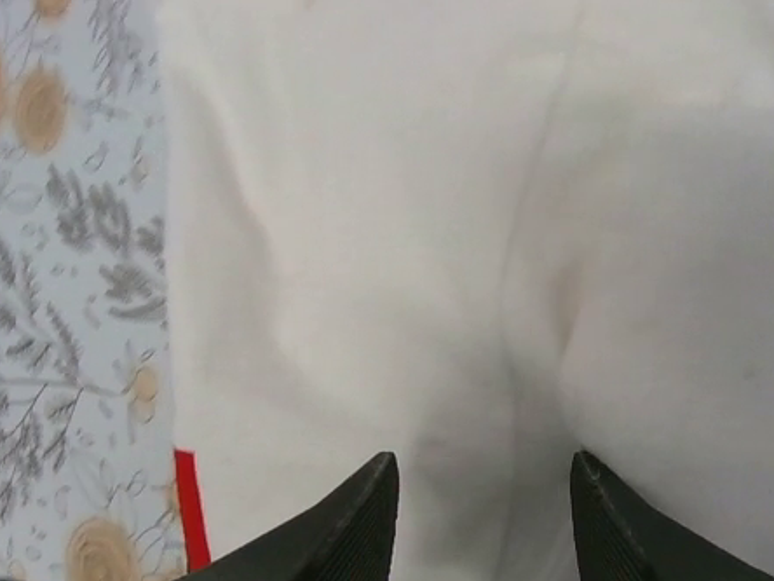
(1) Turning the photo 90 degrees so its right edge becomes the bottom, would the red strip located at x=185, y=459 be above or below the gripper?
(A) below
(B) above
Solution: B
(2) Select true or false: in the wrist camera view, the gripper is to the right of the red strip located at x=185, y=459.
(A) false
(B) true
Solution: B
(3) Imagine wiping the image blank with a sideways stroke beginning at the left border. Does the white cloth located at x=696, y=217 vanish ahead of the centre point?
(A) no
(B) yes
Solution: A
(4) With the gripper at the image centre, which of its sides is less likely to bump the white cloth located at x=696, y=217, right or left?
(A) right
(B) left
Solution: B
